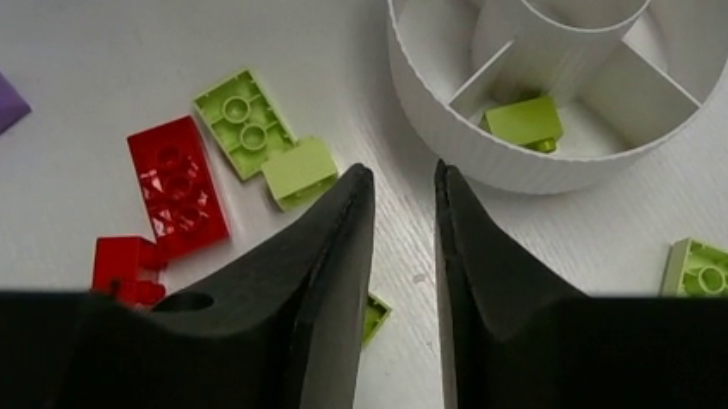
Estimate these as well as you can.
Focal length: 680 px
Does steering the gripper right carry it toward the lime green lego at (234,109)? No.
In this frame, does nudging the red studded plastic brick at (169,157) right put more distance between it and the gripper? No.
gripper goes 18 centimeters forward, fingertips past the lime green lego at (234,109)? Yes.
